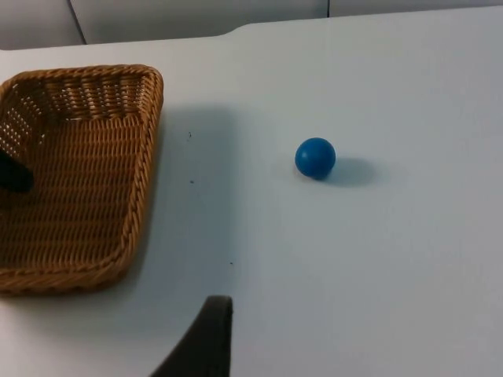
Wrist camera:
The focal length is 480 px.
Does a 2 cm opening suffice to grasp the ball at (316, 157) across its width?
no

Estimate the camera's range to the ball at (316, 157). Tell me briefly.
48.4 cm, roughly.

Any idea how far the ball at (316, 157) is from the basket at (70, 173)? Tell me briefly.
Estimated: 26.9 cm.

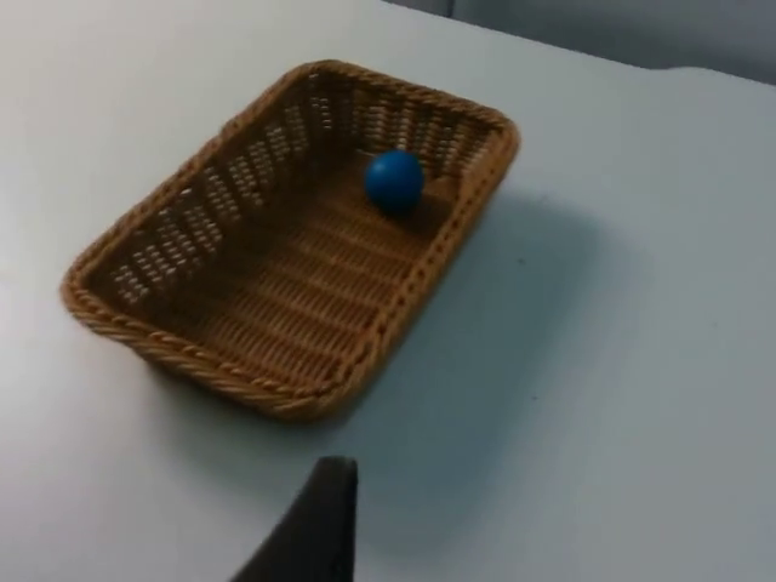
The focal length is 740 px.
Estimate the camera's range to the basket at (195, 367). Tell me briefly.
40.0 cm, roughly.

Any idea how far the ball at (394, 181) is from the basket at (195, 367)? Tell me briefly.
Estimated: 21.9 cm.

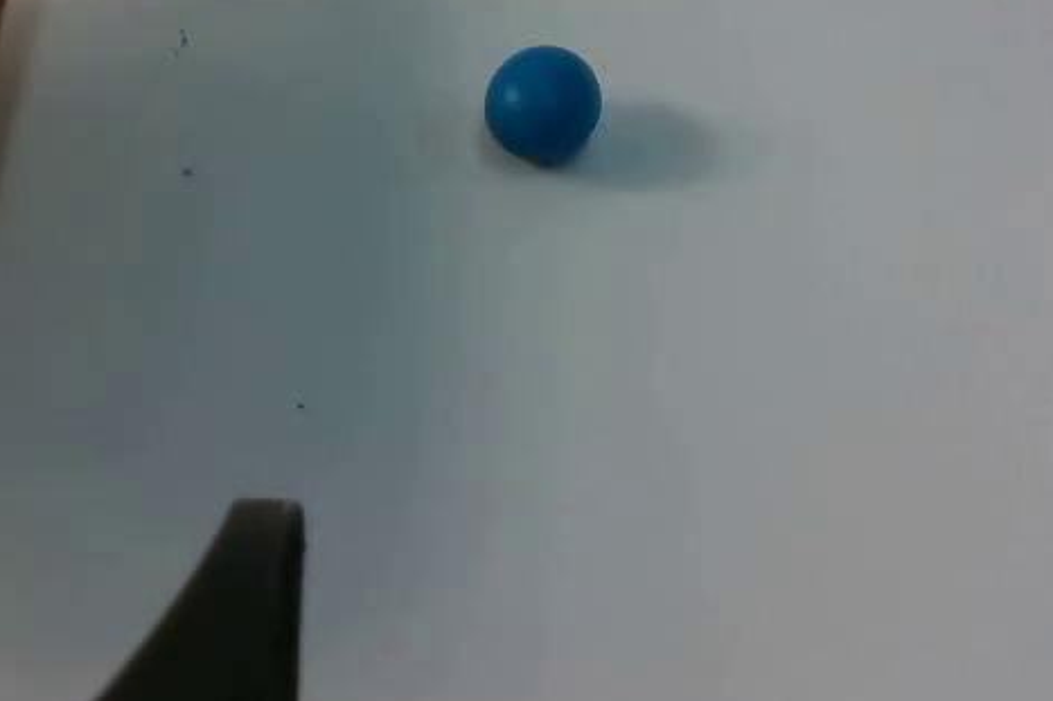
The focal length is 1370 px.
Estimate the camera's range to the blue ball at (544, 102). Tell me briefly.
48.7 cm, roughly.

